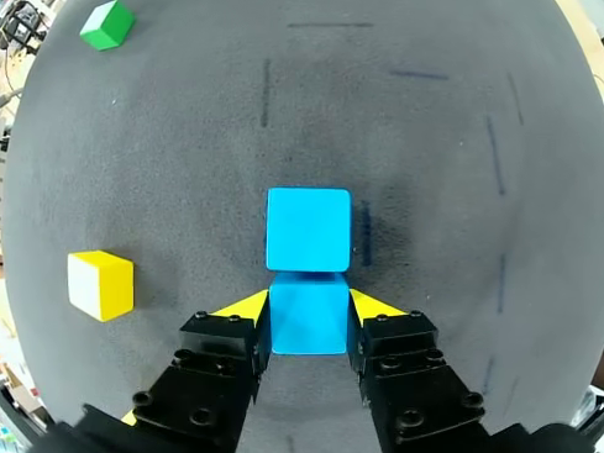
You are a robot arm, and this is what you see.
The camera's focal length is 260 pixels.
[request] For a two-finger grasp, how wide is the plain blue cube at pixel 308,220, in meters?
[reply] 0.029m wide.
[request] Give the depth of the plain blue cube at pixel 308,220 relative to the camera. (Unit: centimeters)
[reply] I'd estimate 9.1cm.
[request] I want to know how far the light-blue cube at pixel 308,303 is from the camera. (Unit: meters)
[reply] About 0.089m.
